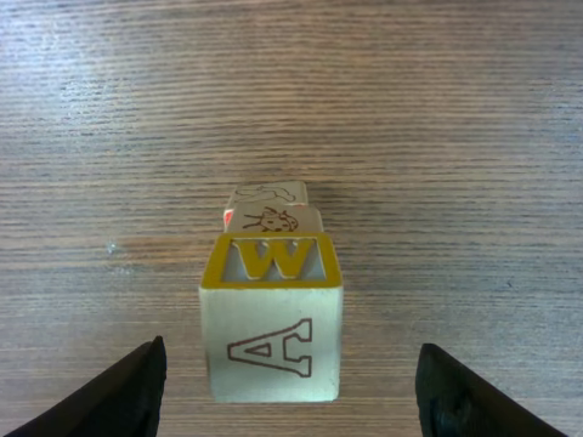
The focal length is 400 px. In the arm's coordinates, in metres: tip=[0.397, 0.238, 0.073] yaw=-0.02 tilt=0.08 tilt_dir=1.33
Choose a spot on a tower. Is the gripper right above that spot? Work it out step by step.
Tower: at (269, 322)
Where the gripper would land: (289, 361)
Gap right in the picture ≈ -0.004 m
Gap up in the picture ≈ 0.016 m
Picture right, in the arm's axes = (cos(yaw), sin(yaw)) = (cos(-0.02), sin(-0.02)) = (1.000, -0.020)
Picture up, in the arm's axes = (-sin(yaw), cos(yaw)) = (0.020, 1.000)
Move = gap right * picture right + gap up * picture up = -0.004 * (1.000, -0.020) + 0.016 * (0.020, 1.000) = (-0.004, 0.016) m
Goal = tip + move = (0.397, 0.238) + (-0.004, 0.016) = (0.393, 0.254) m
Distance to move = sqrt((-0.004)^2 + 0.016^2) = 0.016 m
Lined up (within 0.02 m)? 0.016 < 0.02, so yes
